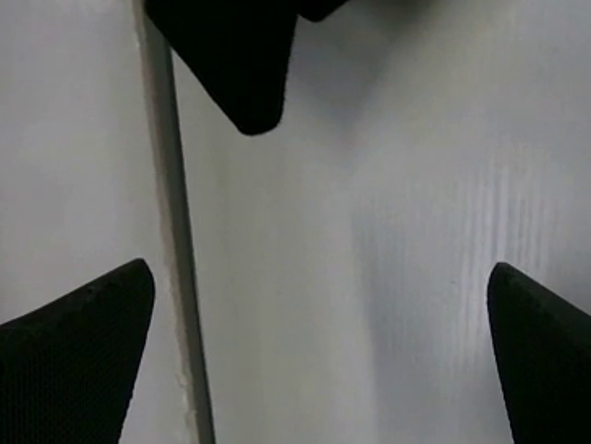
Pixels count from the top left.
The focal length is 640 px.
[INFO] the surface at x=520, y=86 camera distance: 6.9 in.
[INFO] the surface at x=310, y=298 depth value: 10.1 in.
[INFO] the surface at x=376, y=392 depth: 9.7 in.
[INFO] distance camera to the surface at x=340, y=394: 10.3 in.
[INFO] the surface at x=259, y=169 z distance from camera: 10.1 in.
